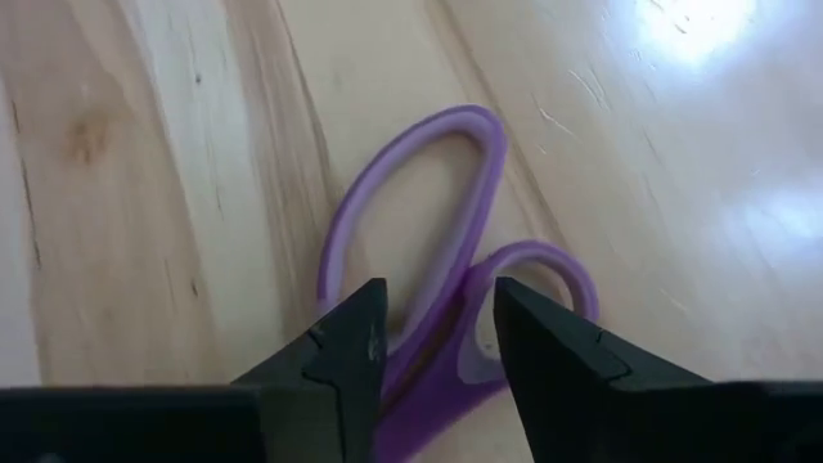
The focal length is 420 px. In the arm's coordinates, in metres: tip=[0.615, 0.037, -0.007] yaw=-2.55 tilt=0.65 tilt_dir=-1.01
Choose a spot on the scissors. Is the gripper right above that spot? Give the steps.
Scissors: pixel (458, 378)
Where the gripper would land: (450, 301)
Gap right in the image ≈ 0.002 m
Gap up in the image ≈ -0.019 m
Image right, in the arm's axes = (cos(yaw), sin(yaw)) = (cos(-2.55), sin(-2.55)) = (-0.830, -0.558)
Image up, in the arm's axes = (-sin(yaw), cos(yaw)) = (0.558, -0.830)
Move = gap right · image right + gap up · image up = 0.002 · (-0.830, -0.558) + (-0.019) · (0.558, -0.830) = (-0.012, 0.015) m
Target = tip + move = (0.615, 0.037) + (-0.012, 0.015) = (0.603, 0.052) m
Distance to move = √((-0.012)² + 0.015²) = 0.019 m
Lined up (within 0.02 m)? 0.019 < 0.02, so yes
